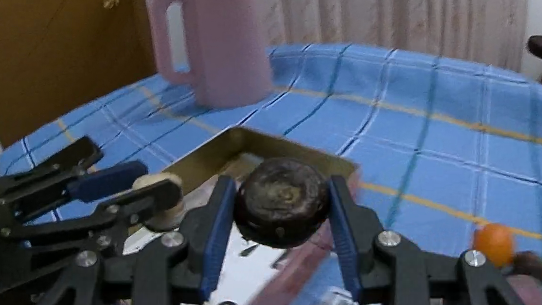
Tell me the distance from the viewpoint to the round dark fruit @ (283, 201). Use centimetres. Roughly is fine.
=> 10cm.
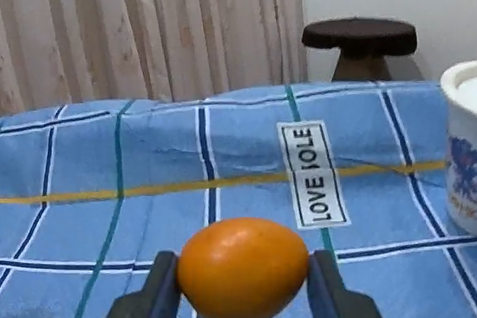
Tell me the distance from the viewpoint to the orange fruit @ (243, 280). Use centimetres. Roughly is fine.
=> 11cm.
